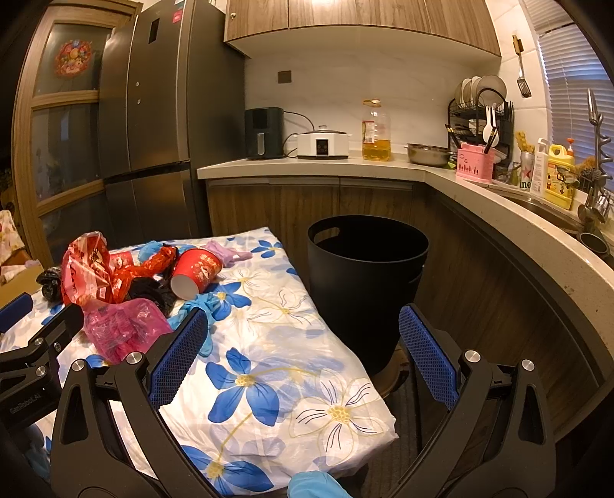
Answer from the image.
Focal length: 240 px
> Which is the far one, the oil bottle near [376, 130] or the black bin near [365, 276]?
My answer is the oil bottle.
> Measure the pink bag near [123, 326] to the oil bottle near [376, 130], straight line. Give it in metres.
1.262 metres
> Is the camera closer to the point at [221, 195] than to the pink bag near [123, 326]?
No.
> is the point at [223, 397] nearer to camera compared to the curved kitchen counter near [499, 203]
Yes.
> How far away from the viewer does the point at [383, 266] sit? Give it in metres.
0.311 metres from the camera.
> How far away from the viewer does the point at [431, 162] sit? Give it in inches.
About 41.4 inches from the camera.
